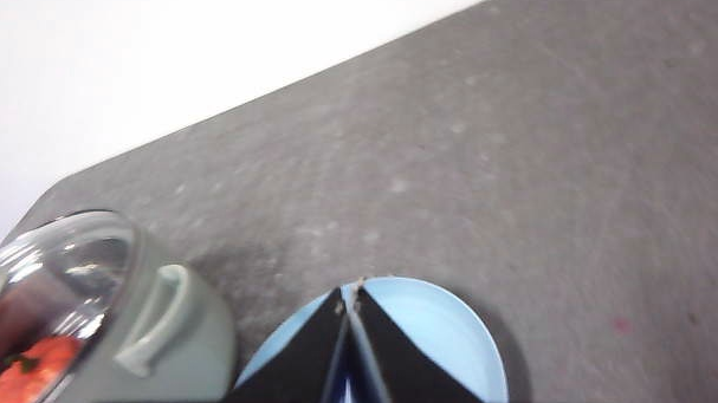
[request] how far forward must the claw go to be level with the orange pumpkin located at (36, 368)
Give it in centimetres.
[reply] 19.4
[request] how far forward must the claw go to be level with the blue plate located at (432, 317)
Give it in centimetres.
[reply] 20.0
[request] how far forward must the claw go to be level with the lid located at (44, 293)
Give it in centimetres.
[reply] 28.6
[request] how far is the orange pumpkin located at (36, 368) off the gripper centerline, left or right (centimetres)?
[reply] left: 22.1
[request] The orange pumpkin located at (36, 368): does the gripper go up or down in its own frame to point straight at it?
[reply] down
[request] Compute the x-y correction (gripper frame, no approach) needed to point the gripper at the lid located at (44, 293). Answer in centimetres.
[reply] left: 26.2, down: 17.2
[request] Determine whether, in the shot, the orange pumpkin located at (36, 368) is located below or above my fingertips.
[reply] below
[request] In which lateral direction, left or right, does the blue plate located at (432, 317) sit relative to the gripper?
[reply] right
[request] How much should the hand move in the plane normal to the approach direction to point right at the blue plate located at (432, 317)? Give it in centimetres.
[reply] right: 5.8, down: 13.9
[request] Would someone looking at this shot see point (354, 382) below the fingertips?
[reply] yes
